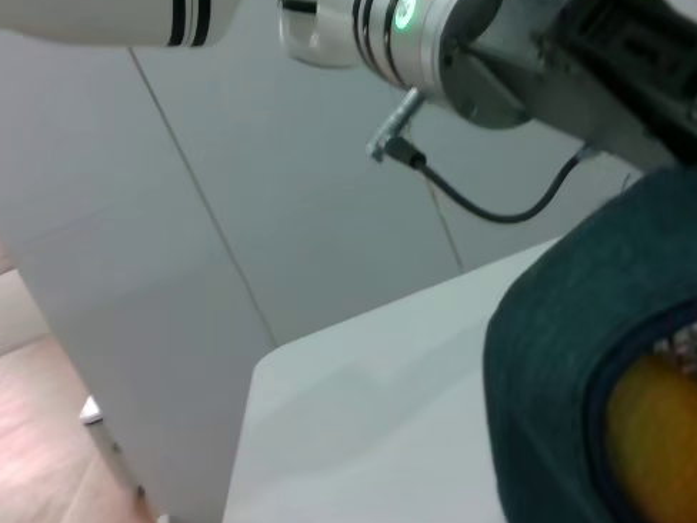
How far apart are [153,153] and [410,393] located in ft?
3.53

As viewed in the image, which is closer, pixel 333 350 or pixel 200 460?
pixel 333 350

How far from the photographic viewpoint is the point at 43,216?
1627mm

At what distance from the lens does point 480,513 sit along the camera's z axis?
1.492 feet

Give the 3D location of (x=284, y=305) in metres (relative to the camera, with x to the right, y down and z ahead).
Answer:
(-0.123, 0.084, 1.687)

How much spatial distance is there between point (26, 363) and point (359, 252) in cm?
246.8

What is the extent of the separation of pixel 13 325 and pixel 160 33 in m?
3.64

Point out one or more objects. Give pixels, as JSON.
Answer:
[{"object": "banana", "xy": [674, 447]}]

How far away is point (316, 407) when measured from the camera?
620 mm

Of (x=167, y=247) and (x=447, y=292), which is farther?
(x=167, y=247)

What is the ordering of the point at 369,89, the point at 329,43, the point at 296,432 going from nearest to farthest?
the point at 329,43 < the point at 296,432 < the point at 369,89

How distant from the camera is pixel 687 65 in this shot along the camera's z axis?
227 mm

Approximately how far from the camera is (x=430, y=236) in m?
1.60

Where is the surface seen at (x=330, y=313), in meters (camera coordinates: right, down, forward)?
(-0.035, 0.102, 1.692)

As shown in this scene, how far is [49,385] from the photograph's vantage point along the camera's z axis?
3.35m

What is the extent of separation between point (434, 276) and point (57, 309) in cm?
73.3

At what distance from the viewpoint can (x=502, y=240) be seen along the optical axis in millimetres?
1587

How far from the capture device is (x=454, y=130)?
4.883ft
